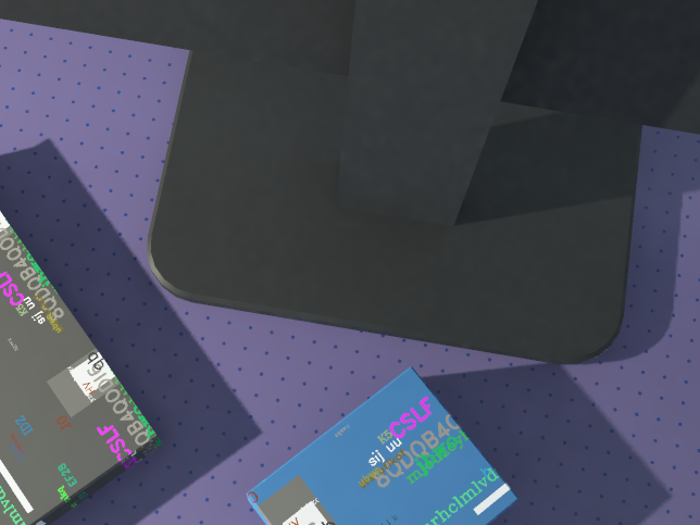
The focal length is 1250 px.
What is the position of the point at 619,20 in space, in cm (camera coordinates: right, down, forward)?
(9.3, -8.4, 43.3)

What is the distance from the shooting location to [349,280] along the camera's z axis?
22.29 inches

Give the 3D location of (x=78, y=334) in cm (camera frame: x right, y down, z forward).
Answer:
(-11.8, 3.1, 54.3)

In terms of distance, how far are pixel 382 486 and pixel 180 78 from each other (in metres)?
0.222

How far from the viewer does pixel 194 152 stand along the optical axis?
0.582 metres

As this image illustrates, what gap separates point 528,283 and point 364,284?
7.5cm

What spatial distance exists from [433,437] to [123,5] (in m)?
0.217

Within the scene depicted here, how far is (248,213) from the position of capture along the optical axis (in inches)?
22.59

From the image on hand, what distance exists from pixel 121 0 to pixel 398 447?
0.703 feet

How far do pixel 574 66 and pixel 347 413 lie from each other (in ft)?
0.614

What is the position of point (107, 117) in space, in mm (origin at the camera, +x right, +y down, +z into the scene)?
(-116, -69, 596)

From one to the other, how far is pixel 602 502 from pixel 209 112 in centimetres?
25.3

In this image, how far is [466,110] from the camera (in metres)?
0.458

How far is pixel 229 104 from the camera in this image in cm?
59.0

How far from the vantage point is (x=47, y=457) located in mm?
527

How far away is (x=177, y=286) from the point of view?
562 millimetres

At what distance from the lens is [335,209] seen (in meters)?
0.576

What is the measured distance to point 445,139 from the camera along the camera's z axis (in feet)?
1.595
